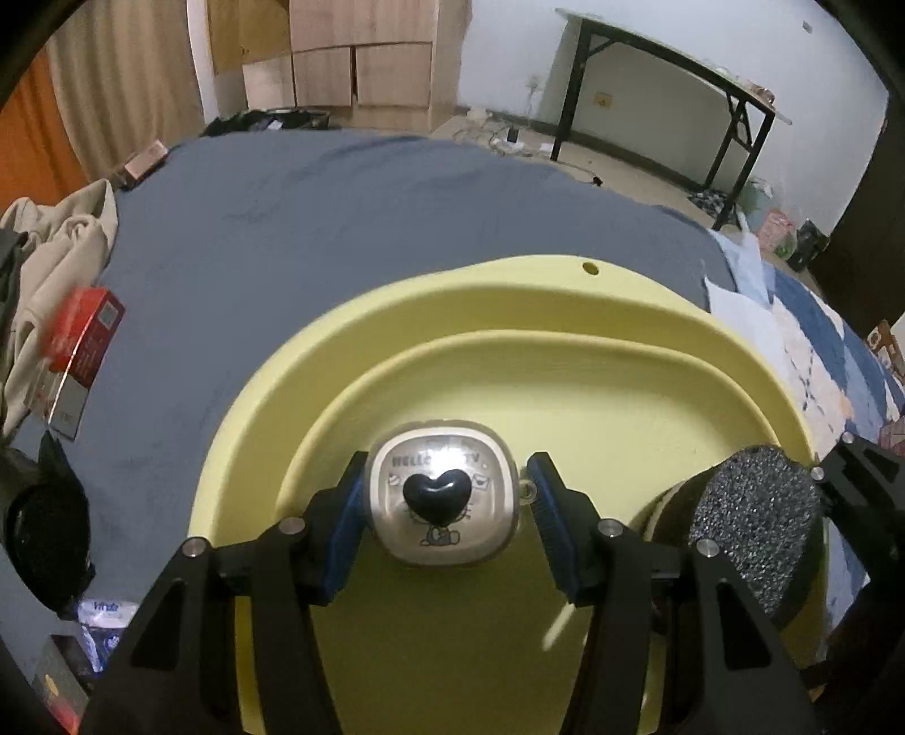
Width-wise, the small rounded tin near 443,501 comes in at 4.0 centimetres.
